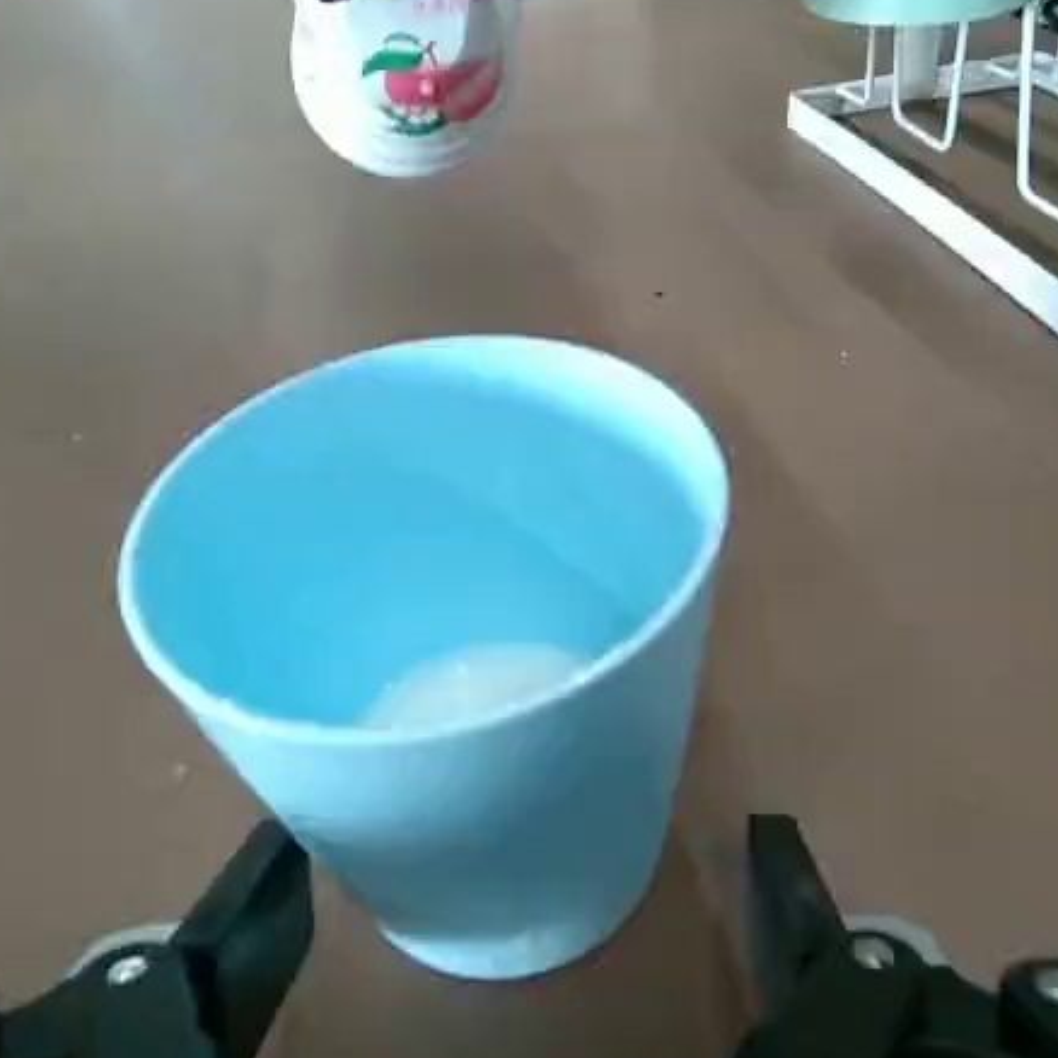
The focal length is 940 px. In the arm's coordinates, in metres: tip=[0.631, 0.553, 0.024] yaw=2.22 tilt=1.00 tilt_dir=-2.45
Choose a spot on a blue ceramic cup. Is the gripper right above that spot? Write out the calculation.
Blue ceramic cup: at (428, 648)
Where the gripper would land: (546, 885)
Offset right in the image: about -0.019 m
Offset up in the image: about 0.031 m
Image right, in the arm's axes = (cos(yaw), sin(yaw)) = (cos(2.22), sin(2.22)) = (-0.605, 0.797)
Image up, in the arm's axes = (-sin(yaw), cos(yaw)) = (-0.797, -0.605)
Move = offset right * image right + offset up * image up = -0.019 * (-0.605, 0.797) + 0.031 * (-0.797, -0.605) = (-0.013, -0.034) m
New position = tip + move = (0.631, 0.553) + (-0.013, -0.034) = (0.618, 0.519) m
Distance to move = sqrt((-0.013)^2 + (-0.034)^2) = 0.036 m
Lined up (within 0.02 m)? 0.036 >= 0.02, so no
